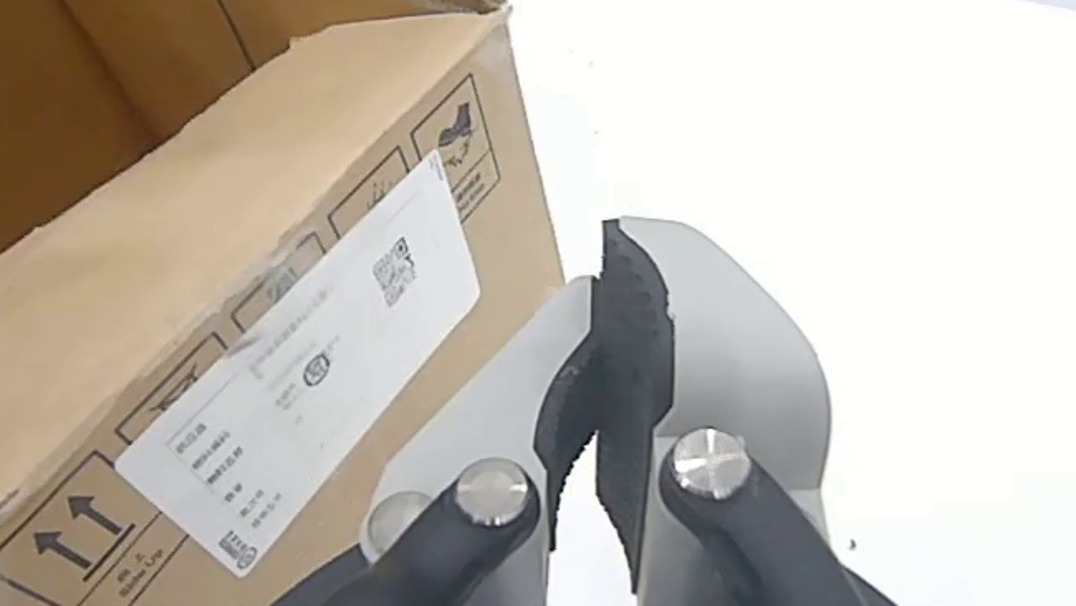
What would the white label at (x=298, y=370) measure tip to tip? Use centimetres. 12
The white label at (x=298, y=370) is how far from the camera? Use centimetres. 24
